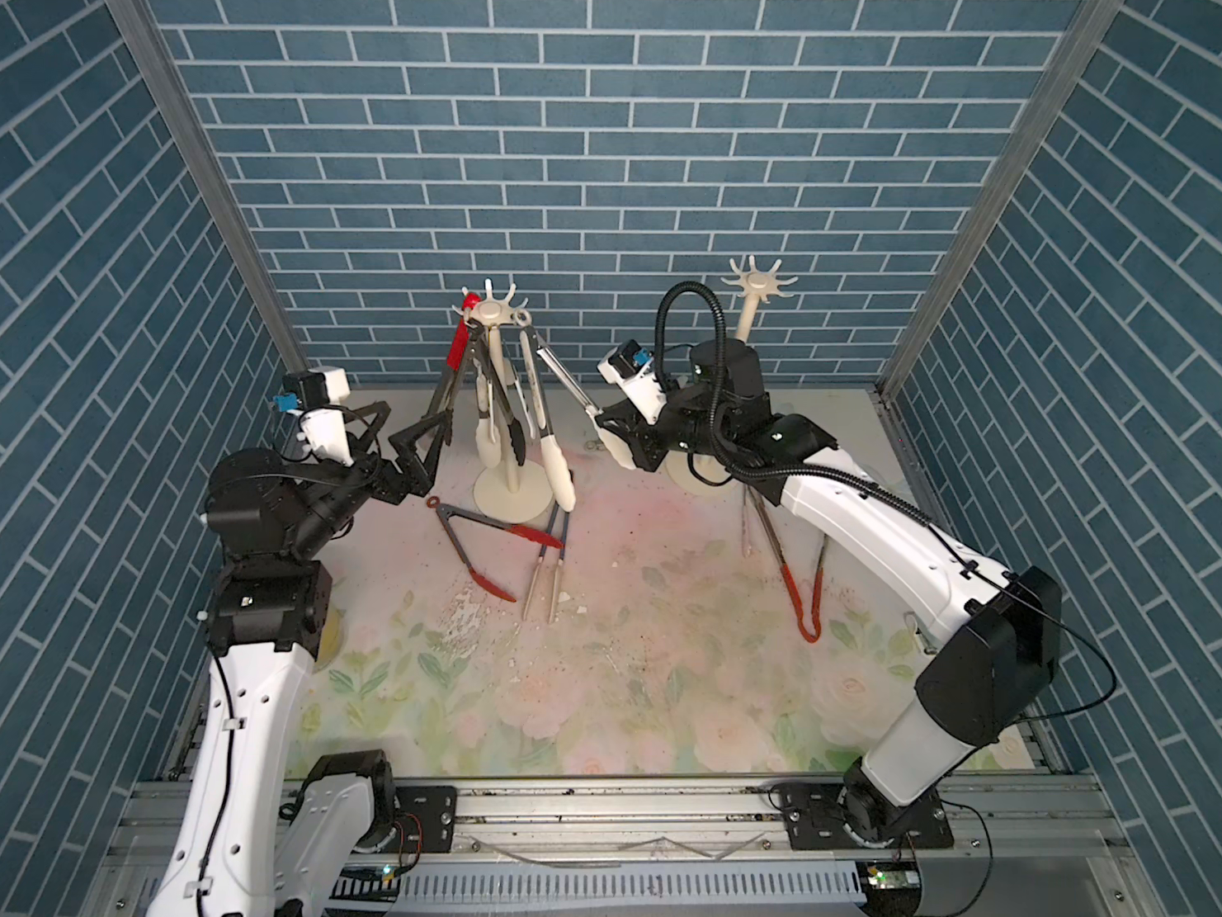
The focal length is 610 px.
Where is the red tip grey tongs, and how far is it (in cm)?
(536, 536), 100.2 cm
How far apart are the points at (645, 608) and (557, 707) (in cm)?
19.7
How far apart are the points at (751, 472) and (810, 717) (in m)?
0.464
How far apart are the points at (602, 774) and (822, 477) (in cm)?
50.4
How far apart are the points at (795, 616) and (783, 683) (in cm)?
10.5
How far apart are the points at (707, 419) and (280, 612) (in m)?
0.420
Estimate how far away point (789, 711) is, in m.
0.841
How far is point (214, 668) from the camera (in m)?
0.461
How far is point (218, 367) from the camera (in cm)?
96.3
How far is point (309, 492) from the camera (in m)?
0.555
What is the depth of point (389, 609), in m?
0.933
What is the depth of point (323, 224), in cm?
99.6
